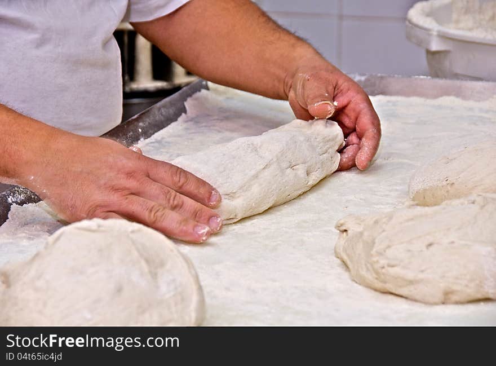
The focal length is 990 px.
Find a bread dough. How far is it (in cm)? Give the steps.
Position in the image: (268, 165)
Endpoints: (173, 163), (342, 143)
Apparent size = √((342 - 173)² + (163 - 143)²) = 170 px
Actual size ≈ 17.0 cm
Depth = focal length × actual size / apparent size = 990 × 17.0 / 170 = 99.0 cm
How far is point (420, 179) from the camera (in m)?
0.970
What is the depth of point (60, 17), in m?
1.085
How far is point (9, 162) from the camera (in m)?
0.898
